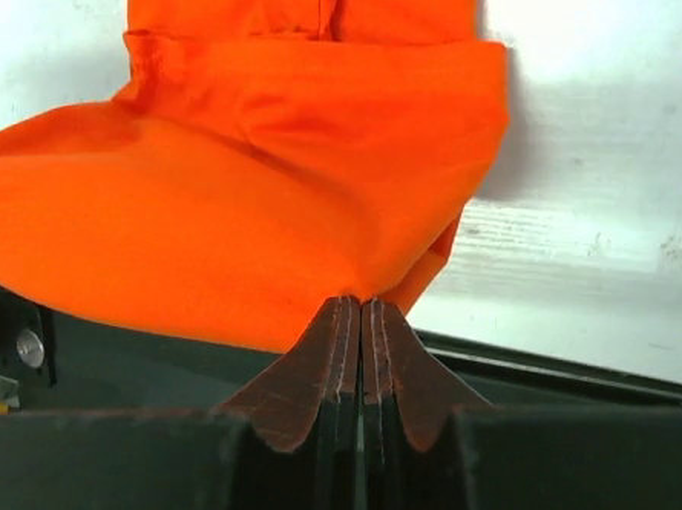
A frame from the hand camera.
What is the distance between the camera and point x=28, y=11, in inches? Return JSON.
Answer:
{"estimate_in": 14.8}
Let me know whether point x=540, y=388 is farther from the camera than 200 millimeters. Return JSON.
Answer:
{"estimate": true}
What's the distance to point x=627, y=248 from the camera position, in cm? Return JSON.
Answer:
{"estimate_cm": 25.4}
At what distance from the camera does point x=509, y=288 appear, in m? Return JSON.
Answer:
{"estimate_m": 0.284}
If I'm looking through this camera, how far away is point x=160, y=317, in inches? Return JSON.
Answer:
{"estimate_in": 8.0}
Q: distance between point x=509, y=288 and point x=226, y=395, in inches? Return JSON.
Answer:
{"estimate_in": 7.7}
